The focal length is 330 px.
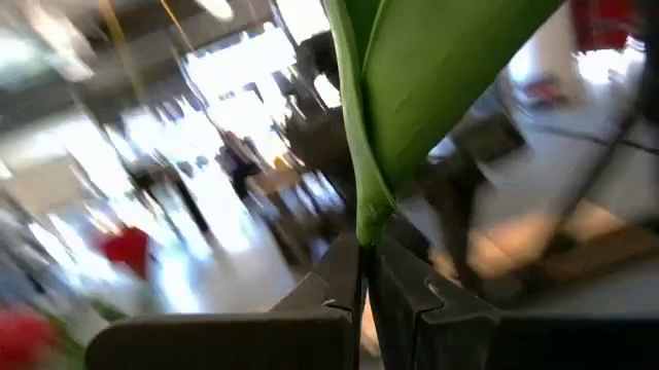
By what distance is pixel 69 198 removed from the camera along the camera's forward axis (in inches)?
157.94

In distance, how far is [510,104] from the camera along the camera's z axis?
3826mm

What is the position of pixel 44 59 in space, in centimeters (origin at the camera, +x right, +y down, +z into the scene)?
(-330.3, -148.3, 378.3)

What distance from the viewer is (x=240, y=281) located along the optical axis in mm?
2625

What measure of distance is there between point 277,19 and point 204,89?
1.233 metres

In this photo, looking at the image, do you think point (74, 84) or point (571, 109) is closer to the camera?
point (571, 109)

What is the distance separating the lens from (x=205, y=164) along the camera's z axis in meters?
3.938

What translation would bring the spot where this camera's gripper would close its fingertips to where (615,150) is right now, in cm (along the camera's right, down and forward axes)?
(32.0, -6.3, 27.6)

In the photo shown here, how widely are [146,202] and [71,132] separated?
3.938 feet

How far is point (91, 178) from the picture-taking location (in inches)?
157.24

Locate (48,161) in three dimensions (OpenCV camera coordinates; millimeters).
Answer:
(-3388, -315, 3934)

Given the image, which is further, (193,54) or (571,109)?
(193,54)

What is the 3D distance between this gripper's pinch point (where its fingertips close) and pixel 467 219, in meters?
0.164

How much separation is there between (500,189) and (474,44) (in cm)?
258.7

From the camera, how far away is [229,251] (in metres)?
3.233

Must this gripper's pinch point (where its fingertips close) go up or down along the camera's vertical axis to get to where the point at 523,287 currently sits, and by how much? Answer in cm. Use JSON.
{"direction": "down", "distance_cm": 11.4}

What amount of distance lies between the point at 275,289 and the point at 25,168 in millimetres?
3713

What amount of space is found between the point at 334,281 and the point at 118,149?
4.706 m

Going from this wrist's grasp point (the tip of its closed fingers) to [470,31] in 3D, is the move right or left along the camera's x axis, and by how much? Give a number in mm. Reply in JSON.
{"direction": "right", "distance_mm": 17}

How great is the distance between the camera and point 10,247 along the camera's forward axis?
3184 mm

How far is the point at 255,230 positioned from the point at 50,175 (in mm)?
2690

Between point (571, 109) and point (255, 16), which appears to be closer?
point (571, 109)

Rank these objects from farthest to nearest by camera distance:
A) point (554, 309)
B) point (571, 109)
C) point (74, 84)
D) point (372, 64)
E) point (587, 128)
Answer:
1. point (74, 84)
2. point (571, 109)
3. point (587, 128)
4. point (554, 309)
5. point (372, 64)

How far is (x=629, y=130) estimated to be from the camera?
37.8cm

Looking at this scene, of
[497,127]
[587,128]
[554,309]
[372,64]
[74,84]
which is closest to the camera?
[372,64]

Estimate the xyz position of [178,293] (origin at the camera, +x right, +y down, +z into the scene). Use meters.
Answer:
(-1.294, 0.884, 2.781)

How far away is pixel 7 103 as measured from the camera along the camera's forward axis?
3.785 m
